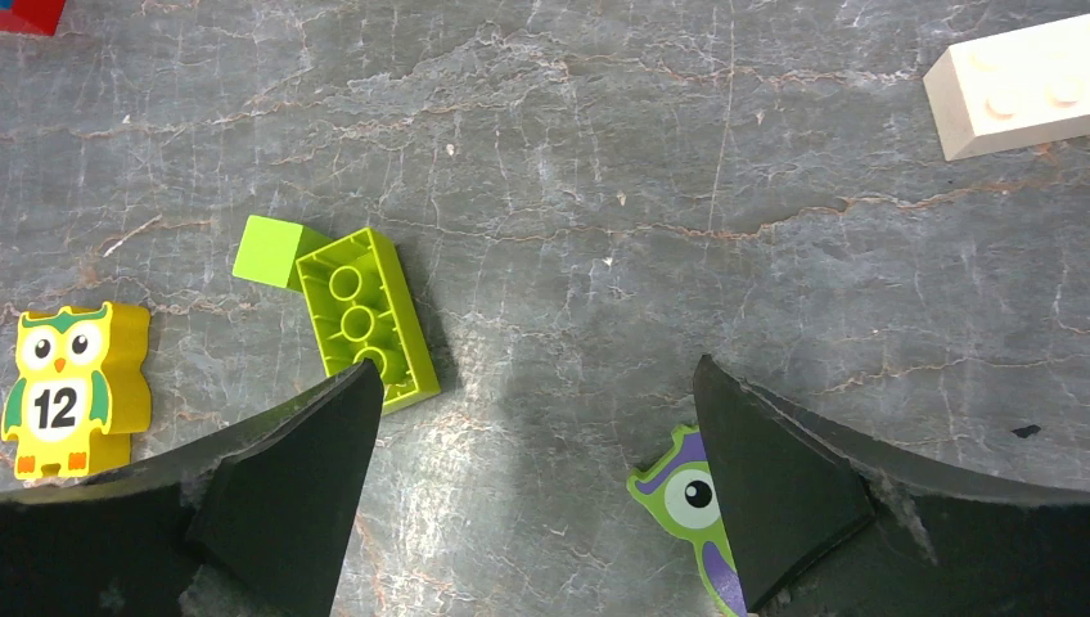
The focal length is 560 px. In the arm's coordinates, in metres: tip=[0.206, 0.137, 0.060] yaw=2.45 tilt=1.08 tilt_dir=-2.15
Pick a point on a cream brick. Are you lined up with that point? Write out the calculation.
Cream brick: pixel (1016, 84)
Going straight down, the gripper lands at: (568, 383)
Error right in the image ≈ 0.141 m
Error up in the image ≈ 0.087 m
Image right, in the arm's axes = (cos(yaw), sin(yaw)) = (cos(2.45), sin(2.45)) = (-0.770, 0.638)
Image up, in the arm's axes = (-sin(yaw), cos(yaw)) = (-0.638, -0.770)
Move = error right × image right + error up × image up = 0.141 × (-0.770, 0.638) + 0.087 × (-0.638, -0.770) = (-0.164, 0.023) m
Goal = tip + move = (0.206, 0.137) + (-0.164, 0.023) = (0.042, 0.160) m
Length of the move = √((-0.164)² + 0.023²) = 0.166 m
Lined up (within 0.02 m)? 0.166 ≥ 0.02, so no
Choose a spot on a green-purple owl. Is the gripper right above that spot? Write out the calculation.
Green-purple owl: pixel (688, 495)
Going straight down, the gripper lands at: (568, 383)
Error right in the image ≈ 0.040 m
Error up in the image ≈ -0.036 m
Image right, in the arm's axes = (cos(yaw), sin(yaw)) = (cos(2.45), sin(2.45)) = (-0.770, 0.638)
Image up, in the arm's axes = (-sin(yaw), cos(yaw)) = (-0.638, -0.770)
Move = error right × image right + error up × image up = 0.040 × (-0.770, 0.638) + (-0.036) × (-0.638, -0.770) = (-0.008, 0.053) m
Goal = tip + move = (0.206, 0.137) + (-0.008, 0.053) = (0.198, 0.190) m
Length of the move = √((-0.008)² + 0.053²) = 0.054 m
Lined up (within 0.02 m)? 0.054 ≥ 0.02, so no
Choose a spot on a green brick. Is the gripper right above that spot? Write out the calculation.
Green brick: pixel (366, 315)
Going straight down, the gripper lands at: (568, 383)
Error right in the image ≈ -0.072 m
Error up in the image ≈ 0.024 m
Image right, in the arm's axes = (cos(yaw), sin(yaw)) = (cos(2.45), sin(2.45)) = (-0.770, 0.638)
Image up, in the arm's axes = (-sin(yaw), cos(yaw)) = (-0.638, -0.770)
Move = error right × image right + error up × image up = -0.072 × (-0.770, 0.638) + 0.024 × (-0.638, -0.770) = (0.040, -0.064) m
Goal = tip + move = (0.206, 0.137) + (0.040, -0.064) = (0.246, 0.073) m
Length of the move = √(0.040² + (-0.064)²) = 0.075 m
Lined up (within 0.02 m)? 0.075 ≥ 0.02, so no
